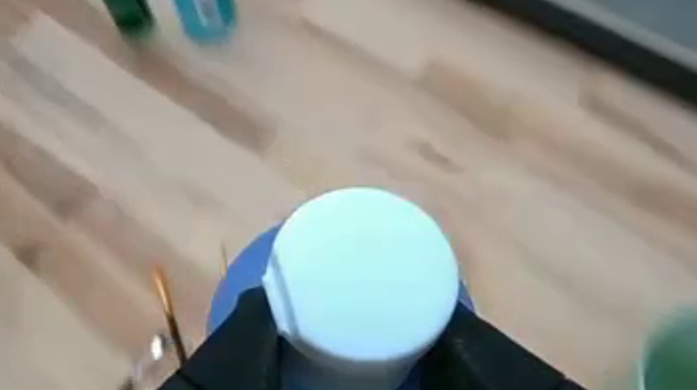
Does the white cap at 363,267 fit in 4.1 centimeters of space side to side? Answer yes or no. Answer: yes
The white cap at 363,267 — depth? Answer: 9.5 centimeters
